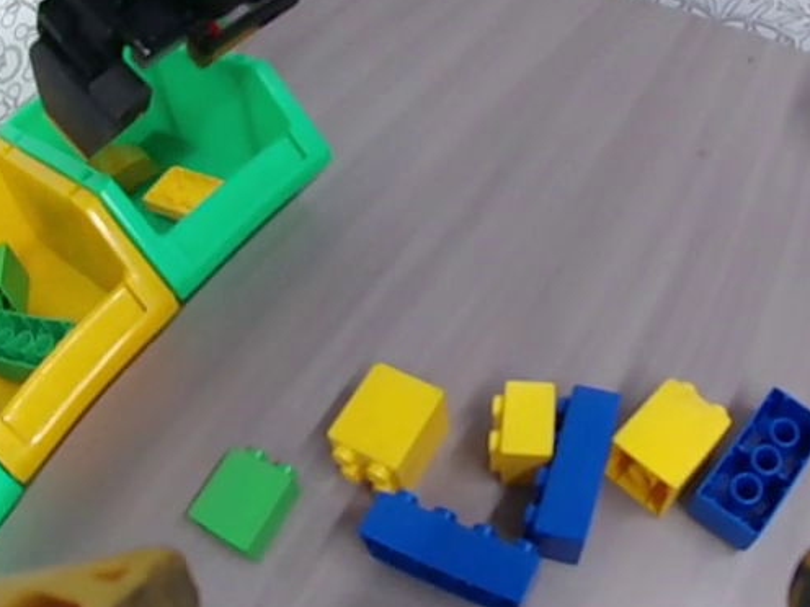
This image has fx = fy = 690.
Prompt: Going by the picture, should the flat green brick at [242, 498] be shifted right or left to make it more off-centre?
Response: left

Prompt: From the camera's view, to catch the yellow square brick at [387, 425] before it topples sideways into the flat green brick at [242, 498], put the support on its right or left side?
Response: left

